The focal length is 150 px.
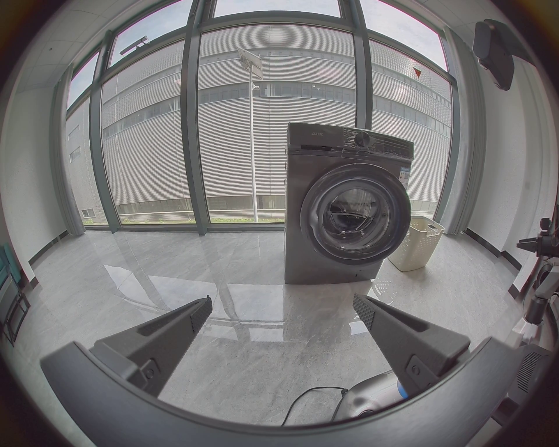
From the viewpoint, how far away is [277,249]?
3.936 feet

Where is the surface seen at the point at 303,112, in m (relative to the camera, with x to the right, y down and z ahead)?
(0.207, -0.925, 1.076)

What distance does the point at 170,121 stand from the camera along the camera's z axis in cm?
104.5

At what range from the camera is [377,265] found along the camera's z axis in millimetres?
788

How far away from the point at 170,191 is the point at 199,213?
47.1cm

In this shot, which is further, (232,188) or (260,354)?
(232,188)

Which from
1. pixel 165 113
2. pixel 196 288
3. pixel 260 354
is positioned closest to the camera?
pixel 260 354

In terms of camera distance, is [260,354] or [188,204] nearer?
[260,354]

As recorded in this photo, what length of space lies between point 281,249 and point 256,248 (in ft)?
0.654

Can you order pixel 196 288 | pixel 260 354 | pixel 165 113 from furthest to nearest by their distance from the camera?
1. pixel 165 113
2. pixel 196 288
3. pixel 260 354

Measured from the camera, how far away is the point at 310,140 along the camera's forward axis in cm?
51.1

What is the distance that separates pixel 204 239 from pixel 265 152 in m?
0.971

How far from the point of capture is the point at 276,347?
1.748 ft

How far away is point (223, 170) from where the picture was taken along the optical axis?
4.253 feet

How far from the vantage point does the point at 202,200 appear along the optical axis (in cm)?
133.5

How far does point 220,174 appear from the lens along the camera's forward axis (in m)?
1.307

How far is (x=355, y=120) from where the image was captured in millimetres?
1085

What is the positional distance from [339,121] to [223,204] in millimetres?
1332

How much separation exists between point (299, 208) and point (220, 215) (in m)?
1.087

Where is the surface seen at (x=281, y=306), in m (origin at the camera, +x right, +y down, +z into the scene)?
(0.014, 0.441, 0.731)

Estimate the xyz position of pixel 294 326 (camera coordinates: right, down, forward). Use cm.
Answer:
(7.5, 49.1, 62.8)

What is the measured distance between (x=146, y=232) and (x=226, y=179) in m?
1.202

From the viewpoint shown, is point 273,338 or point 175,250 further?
point 175,250
